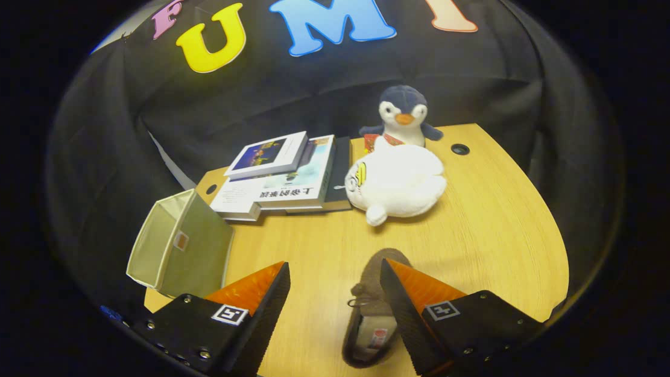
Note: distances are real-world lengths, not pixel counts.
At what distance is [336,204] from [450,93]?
21.82 inches

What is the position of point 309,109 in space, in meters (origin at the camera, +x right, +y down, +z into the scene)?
(-0.093, -0.322, 0.650)

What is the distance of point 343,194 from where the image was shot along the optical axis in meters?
0.41

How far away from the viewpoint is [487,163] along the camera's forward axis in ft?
1.34

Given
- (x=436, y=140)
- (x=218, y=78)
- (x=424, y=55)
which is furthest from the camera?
(x=218, y=78)

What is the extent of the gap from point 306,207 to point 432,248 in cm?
26.6

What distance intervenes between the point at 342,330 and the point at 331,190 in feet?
1.04

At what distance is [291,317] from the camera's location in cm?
27.0

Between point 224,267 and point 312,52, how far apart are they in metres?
0.74

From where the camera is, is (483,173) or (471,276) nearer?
(471,276)

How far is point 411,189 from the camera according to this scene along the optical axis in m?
0.31

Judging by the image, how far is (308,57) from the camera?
0.50 m

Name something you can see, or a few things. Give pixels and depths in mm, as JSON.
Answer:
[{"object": "table", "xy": [485, 233], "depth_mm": 286}]

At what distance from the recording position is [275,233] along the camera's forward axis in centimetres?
43.0

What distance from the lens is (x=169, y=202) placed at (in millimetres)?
381

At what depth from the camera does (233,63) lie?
49.6 centimetres

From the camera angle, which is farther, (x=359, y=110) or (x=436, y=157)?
(x=359, y=110)

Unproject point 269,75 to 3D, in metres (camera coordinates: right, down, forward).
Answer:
(-0.228, -0.445, 0.551)
